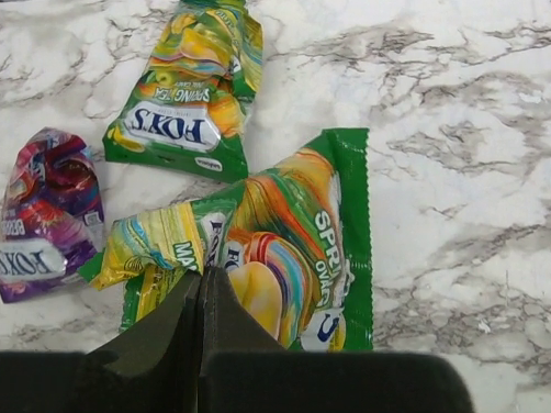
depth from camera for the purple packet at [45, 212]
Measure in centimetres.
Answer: 29.4
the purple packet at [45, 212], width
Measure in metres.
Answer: 0.080
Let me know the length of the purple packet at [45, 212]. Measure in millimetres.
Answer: 126
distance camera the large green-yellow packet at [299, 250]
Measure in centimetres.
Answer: 17.2
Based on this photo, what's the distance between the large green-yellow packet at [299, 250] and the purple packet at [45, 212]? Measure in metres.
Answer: 0.196
